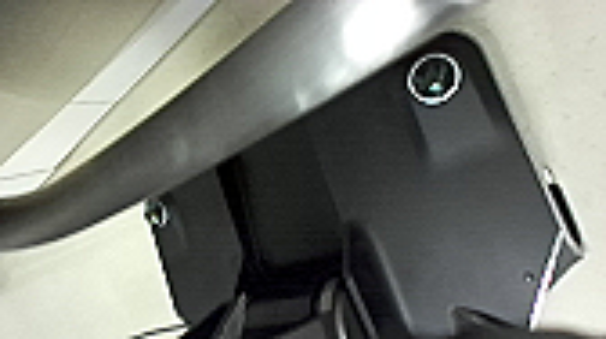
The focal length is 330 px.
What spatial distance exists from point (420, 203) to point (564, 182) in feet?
1.121

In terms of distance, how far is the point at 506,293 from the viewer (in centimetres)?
34.9

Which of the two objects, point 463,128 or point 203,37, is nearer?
point 463,128

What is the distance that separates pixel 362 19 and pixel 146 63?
0.883 metres

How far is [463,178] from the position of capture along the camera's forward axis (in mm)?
363

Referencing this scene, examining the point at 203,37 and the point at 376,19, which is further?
the point at 203,37

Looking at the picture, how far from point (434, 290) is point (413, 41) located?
324 millimetres

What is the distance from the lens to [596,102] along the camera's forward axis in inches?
20.35

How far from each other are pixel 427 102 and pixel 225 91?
0.930ft

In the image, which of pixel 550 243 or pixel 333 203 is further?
pixel 333 203

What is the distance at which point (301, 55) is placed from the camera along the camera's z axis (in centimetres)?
14.6

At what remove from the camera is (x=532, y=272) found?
0.337 meters

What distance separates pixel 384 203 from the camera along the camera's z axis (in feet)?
1.327

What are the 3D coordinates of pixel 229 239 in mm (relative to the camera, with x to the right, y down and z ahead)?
(-123, 119, 548)

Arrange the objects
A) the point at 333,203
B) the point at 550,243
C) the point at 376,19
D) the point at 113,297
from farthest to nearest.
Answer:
the point at 113,297 → the point at 333,203 → the point at 550,243 → the point at 376,19

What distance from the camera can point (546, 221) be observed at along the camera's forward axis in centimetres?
32.8

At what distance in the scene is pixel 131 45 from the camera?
2.614 feet

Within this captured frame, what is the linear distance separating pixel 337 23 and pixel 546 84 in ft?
1.845

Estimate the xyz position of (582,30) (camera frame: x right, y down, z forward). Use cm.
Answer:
(43.7, -21.7, 50.7)

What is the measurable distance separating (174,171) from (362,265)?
31.3 cm

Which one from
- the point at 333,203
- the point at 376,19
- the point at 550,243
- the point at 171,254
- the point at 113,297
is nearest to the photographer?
the point at 376,19

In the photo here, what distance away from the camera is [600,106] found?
517 millimetres

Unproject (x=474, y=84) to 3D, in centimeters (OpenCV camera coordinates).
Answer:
(18.3, -9.0, 34.6)
